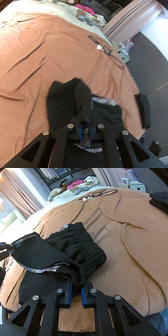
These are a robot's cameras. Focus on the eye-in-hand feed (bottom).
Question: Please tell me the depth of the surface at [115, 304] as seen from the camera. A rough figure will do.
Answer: Estimated at 6 cm.

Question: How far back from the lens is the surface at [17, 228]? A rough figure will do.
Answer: That's 119 cm.

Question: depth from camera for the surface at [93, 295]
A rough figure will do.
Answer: 8 cm or so.

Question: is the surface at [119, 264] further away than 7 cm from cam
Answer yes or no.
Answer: Yes

